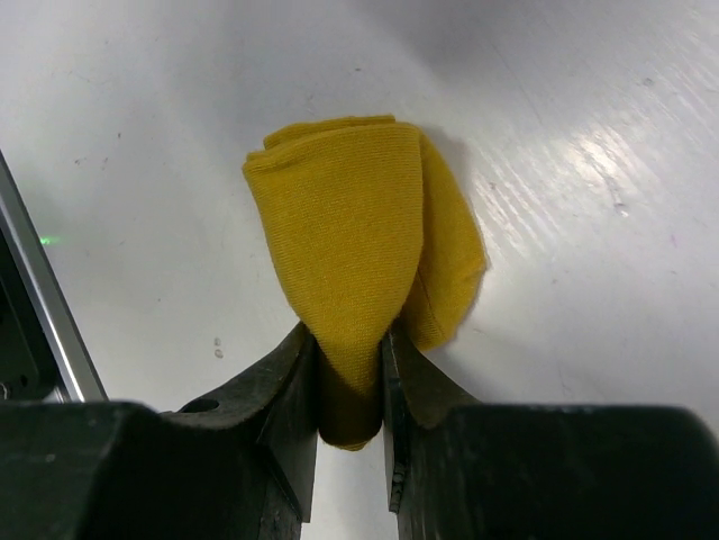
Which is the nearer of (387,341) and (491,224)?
(387,341)

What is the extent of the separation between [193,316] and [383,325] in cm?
11.6

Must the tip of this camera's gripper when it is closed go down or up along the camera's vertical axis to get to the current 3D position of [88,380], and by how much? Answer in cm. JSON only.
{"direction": "down", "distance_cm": 4.2}

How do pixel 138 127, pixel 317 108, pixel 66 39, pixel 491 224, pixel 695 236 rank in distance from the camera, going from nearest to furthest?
1. pixel 695 236
2. pixel 491 224
3. pixel 317 108
4. pixel 138 127
5. pixel 66 39

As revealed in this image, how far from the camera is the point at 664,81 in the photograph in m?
0.116

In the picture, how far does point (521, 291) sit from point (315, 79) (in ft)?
0.348

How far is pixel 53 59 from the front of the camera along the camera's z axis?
9.32 inches

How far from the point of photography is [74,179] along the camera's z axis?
23.3 cm

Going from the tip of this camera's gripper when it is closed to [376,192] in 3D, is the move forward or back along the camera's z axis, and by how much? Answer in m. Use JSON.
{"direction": "back", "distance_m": 0.037}

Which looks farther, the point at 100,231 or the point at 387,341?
the point at 100,231

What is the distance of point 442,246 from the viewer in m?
0.132

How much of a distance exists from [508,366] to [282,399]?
0.269 ft

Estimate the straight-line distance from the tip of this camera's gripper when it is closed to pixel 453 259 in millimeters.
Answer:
41

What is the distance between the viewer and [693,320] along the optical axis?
0.115 metres

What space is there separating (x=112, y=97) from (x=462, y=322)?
0.659 ft

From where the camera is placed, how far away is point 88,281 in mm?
231

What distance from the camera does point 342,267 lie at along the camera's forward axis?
0.368 ft

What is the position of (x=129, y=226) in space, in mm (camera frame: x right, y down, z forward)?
(-117, -20, 214)

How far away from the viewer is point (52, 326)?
0.244 metres

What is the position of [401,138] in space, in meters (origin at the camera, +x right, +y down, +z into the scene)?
(0.009, -0.034, 0.116)

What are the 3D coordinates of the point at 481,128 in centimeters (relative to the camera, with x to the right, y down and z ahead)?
(3.5, -4.3, 13.7)

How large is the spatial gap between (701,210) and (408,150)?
7.8cm

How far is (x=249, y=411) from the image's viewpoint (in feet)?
0.228

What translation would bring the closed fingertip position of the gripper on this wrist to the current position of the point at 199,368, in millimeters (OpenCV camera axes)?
(-70, 26, 47)

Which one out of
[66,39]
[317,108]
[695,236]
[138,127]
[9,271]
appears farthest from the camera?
[9,271]

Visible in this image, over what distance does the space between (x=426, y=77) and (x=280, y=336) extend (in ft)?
0.360

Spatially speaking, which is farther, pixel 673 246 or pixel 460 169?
pixel 460 169
